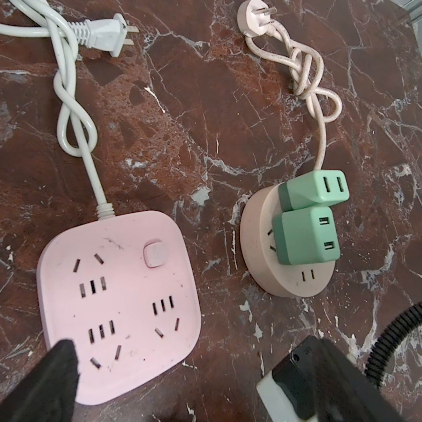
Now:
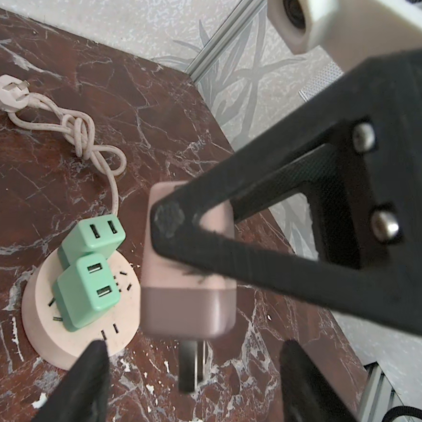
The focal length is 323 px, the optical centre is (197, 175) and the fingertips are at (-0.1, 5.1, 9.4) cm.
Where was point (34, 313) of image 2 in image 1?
[255, 236]
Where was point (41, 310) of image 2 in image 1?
[262, 236]
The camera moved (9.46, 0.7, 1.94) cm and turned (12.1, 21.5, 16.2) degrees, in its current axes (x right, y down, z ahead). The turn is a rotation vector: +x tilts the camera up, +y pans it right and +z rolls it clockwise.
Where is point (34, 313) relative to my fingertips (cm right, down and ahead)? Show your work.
Same point in image 1: (255, 236)
Lens distortion: small
Corrected for the turn = (255, 236) rotated by (-12.1, -21.5, -16.2) degrees = (159, 307)
Shift in x = 159 - 34 = 125 px
Pixels from centre = 159 - 197 = -38 px
Depth = (focal length * move right - pixels from centre * move ahead) / shift = (323 * 9.46 - (-38) * 1.94) / 125 = (3055.58 - (-73.72)) / 125 = 3129.3 / 125 = 25.0 cm
Right of the camera ≈ -12.7 cm
Down from the camera ≈ 10.0 cm
Offset = (right, down, depth) - fingertips = (-12.7, 10.0, 25.0) - (-0.1, 5.1, 9.4) = (-12.6, 4.9, 15.6) cm
Would the fingertips close on that exact spot? no
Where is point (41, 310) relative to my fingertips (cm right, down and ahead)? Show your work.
Same point in image 1: (262, 236)
Lens distortion: small
Corrected for the turn = (262, 236) rotated by (-12.1, -21.5, -16.2) degrees = (166, 305)
Shift in x = 166 - 41 = 125 px
Pixels from centre = 166 - 197 = -31 px
Depth = (focal length * move right - pixels from centre * move ahead) / shift = (323 * 9.46 - (-31) * 1.94) / 125 = (3055.58 - (-60.14)) / 125 = 3115.72 / 125 = 24.9 cm
Right of the camera ≈ -12.1 cm
Down from the camera ≈ 9.8 cm
Offset = (right, down, depth) - fingertips = (-12.1, 9.8, 24.9) - (-0.1, 5.1, 9.4) = (-12.0, 4.7, 15.5) cm
Would the fingertips close on that exact spot? no
